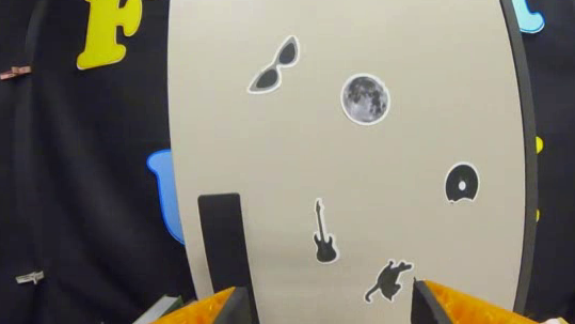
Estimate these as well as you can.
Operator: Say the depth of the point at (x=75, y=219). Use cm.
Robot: It's 71.3cm away.
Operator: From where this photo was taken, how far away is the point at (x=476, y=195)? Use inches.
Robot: Roughly 12.8in.
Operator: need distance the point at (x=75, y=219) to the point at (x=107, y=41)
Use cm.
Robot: The distance is about 48.5cm.
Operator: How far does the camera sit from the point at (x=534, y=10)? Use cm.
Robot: About 90.4cm from the camera.
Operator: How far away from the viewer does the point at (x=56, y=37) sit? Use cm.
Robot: The point at (x=56, y=37) sits about 72.4cm away.
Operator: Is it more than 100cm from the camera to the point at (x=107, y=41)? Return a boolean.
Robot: false
